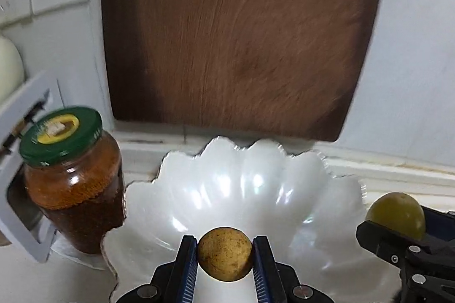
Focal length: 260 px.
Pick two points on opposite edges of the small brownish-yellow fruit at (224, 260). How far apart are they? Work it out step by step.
Physical span: about 2.5 cm
Edges: (224, 227), (224, 281)
Span in pixels = 281 - 227 = 54 px
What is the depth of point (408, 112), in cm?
28.2
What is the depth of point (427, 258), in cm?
9.4
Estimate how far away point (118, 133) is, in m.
0.336
